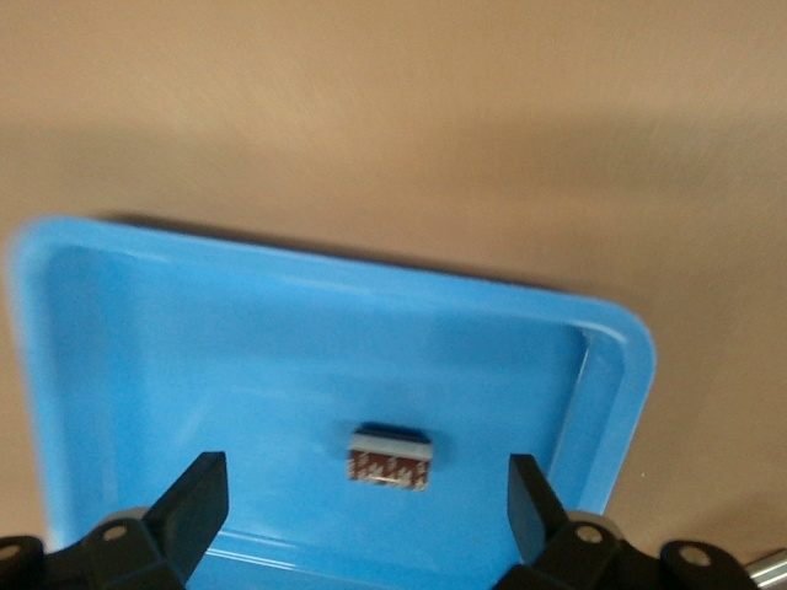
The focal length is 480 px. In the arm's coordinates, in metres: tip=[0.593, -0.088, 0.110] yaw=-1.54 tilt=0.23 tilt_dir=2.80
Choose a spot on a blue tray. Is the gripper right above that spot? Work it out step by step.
Blue tray: at (174, 347)
Spot straight below the gripper: (395, 351)
Error right in the image ≈ -0.132 m
Error up in the image ≈ 0.000 m
Image right, in the arm's axes = (cos(yaw), sin(yaw)) = (cos(-1.54), sin(-1.54)) = (0.031, -1.000)
Image up, in the arm's axes = (-sin(yaw), cos(yaw)) = (1.000, 0.031)
Move = error right × image right + error up × image up = -0.132 × (0.031, -1.000) + 0.000 × (1.000, 0.031) = (-0.004, 0.132) m
Target = tip + move = (0.593, -0.088) + (-0.004, 0.132) = (0.589, 0.044) m
Distance to move = √((-0.004)² + 0.132²) = 0.132 m
Lined up (within 0.02 m)? 0.132 ≥ 0.02, so no
